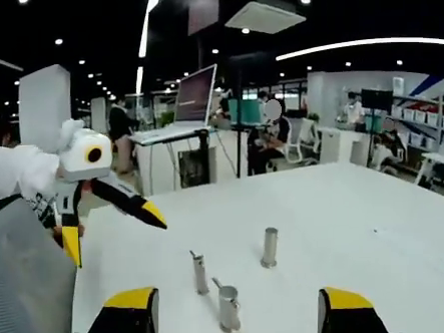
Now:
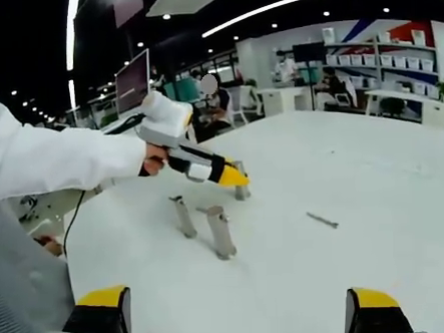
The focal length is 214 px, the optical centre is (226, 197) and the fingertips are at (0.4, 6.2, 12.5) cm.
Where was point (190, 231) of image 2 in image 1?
[203, 288]
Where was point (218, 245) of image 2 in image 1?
[224, 319]
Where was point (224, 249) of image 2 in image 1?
[228, 323]
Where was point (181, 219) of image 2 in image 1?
[197, 277]
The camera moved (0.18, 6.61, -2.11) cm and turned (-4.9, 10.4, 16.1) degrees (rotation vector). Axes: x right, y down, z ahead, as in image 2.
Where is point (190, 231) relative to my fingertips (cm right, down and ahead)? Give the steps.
Match in image 1: (203, 288)
Lens distortion: too large to triangulate
Estimated depth ≈ 30.2 cm
Right of the camera = (x - centre x) · depth / focal length = (190 - 226) · 30.2 / 214 = -5.1 cm
Down from the camera = (y - centre y) · depth / focal length = (231 - 197) · 30.2 / 214 = 4.8 cm
Offset = (right, down, depth) - fingertips = (-5.1, 4.8, 30.2) - (0.4, 6.2, 12.5) = (-5.5, -1.4, 17.7) cm
Between the fingers? no
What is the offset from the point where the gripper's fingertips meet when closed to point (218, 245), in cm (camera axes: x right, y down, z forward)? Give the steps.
Match in image 1: (224, 319)
Lens distortion: too large to triangulate
Estimated depth ≈ 24.8 cm
Right of the camera = (x - centre x) · depth / focal length = (218 - 226) · 24.8 / 214 = -0.9 cm
Down from the camera = (y - centre y) · depth / focal length = (245 - 197) · 24.8 / 214 = 5.6 cm
Offset = (right, down, depth) - fingertips = (-0.9, 5.6, 24.8) - (0.4, 6.2, 12.5) = (-1.3, -0.6, 12.3) cm
Between the fingers? no
